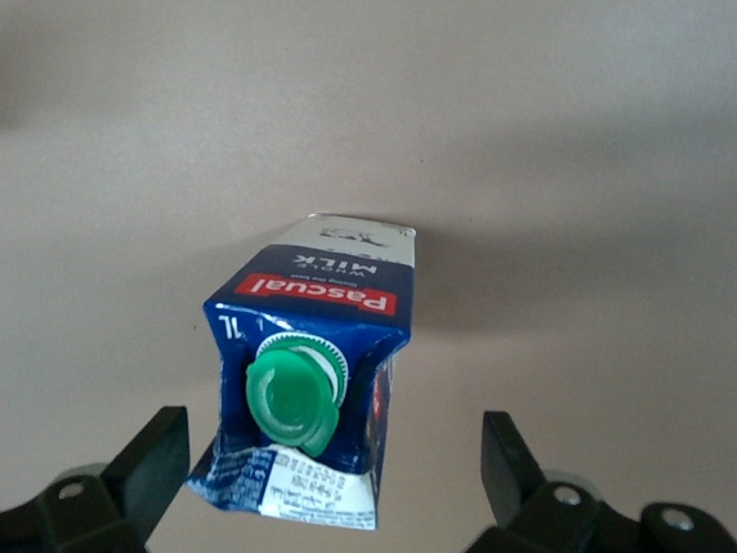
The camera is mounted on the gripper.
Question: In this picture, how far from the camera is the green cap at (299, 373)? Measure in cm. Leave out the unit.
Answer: 15.0

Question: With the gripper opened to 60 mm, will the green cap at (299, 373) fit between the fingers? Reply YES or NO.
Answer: YES

